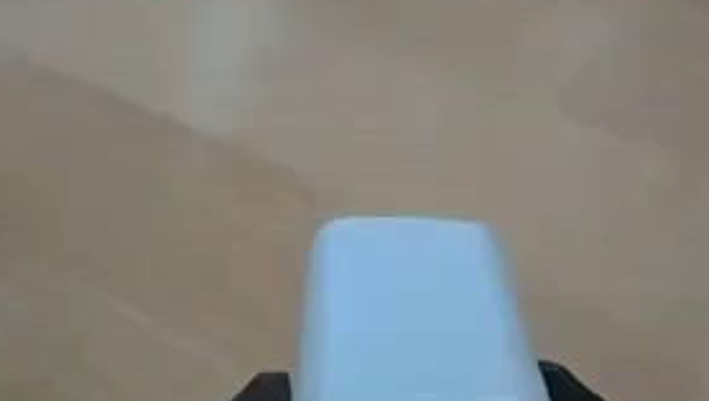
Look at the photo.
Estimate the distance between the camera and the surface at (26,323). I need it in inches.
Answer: 5.8 inches.
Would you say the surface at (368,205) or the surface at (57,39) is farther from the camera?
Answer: The surface at (57,39).
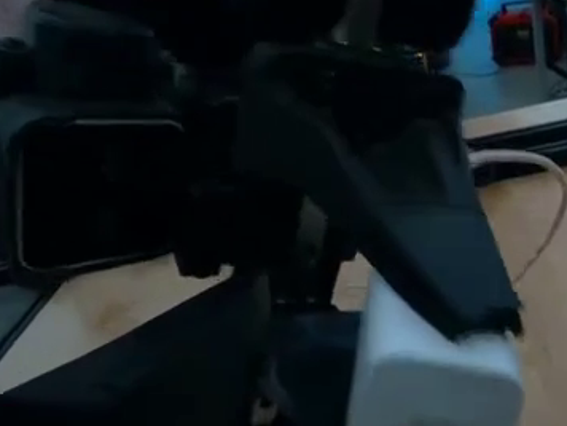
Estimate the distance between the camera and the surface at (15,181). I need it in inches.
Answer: 5.2 inches.
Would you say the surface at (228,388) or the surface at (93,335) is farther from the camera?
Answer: The surface at (93,335).
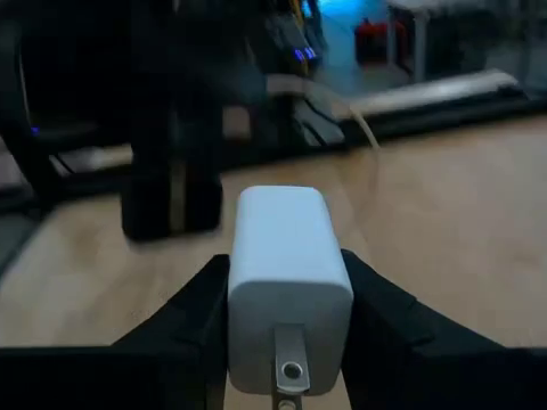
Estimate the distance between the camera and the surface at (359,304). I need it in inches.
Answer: 3.2 inches.
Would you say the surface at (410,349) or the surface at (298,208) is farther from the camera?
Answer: The surface at (298,208).
